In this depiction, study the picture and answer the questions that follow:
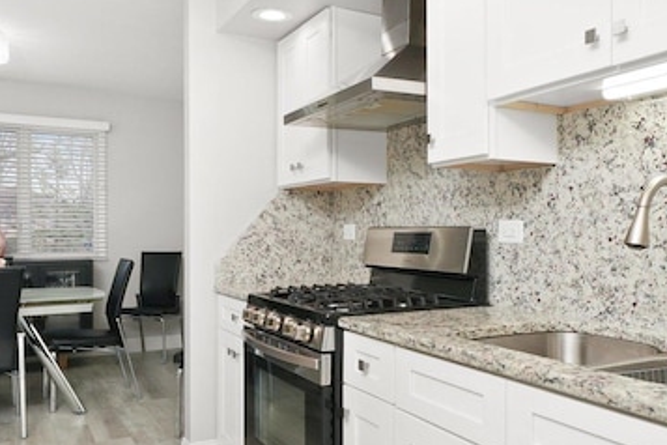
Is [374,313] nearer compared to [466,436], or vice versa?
[466,436]

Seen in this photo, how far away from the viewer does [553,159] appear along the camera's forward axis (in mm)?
2031

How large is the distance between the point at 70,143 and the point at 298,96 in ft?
12.2

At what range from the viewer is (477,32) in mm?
1915

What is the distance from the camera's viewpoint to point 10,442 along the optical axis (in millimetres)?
3808

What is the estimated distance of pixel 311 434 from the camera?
6.83ft

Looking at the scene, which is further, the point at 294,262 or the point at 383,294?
the point at 294,262

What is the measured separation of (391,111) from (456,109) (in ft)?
1.91

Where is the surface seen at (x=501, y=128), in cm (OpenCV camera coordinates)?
(52, -29, 192)

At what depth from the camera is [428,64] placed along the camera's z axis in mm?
2148

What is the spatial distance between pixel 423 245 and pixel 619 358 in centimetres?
105

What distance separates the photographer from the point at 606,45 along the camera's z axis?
4.76 feet

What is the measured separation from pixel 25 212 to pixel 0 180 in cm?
33

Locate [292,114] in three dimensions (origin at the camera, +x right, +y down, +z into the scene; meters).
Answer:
(-0.17, -0.46, 2.79)

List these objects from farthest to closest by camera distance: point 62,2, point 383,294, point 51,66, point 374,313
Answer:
point 51,66 > point 62,2 > point 383,294 > point 374,313

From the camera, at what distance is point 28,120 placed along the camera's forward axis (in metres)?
6.02

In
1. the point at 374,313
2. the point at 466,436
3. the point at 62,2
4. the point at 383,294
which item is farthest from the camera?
the point at 62,2

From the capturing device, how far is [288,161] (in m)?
3.39

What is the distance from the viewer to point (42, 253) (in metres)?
6.11

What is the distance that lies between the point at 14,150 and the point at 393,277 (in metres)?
4.56

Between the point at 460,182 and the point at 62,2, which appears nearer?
the point at 460,182

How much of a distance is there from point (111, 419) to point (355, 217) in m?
2.11

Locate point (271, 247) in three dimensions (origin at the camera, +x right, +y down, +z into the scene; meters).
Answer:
(-0.32, 0.14, 3.49)
